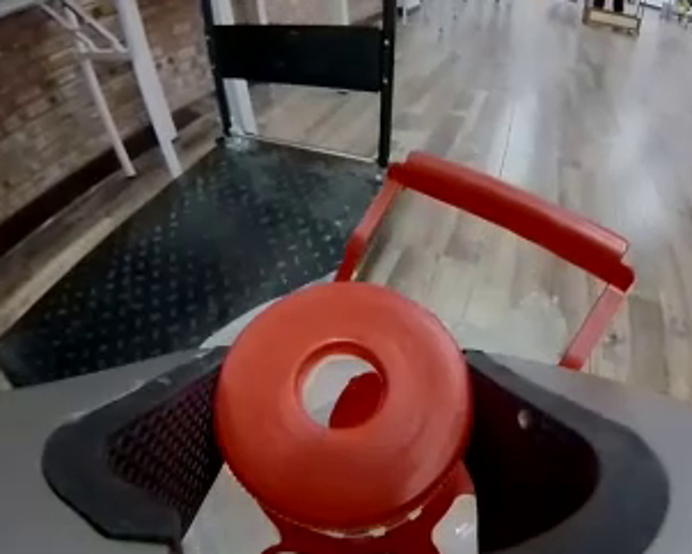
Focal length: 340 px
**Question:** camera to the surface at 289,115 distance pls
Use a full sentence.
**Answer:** The photo places the surface at 289,115 at a depth of 142.9 cm.

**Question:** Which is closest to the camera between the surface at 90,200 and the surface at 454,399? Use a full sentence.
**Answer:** In this photo, of the surface at 90,200 and the surface at 454,399, the one closer to the camera is the surface at 454,399.

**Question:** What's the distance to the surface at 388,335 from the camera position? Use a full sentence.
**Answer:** The camera depth at the surface at 388,335 is 8.7 cm.

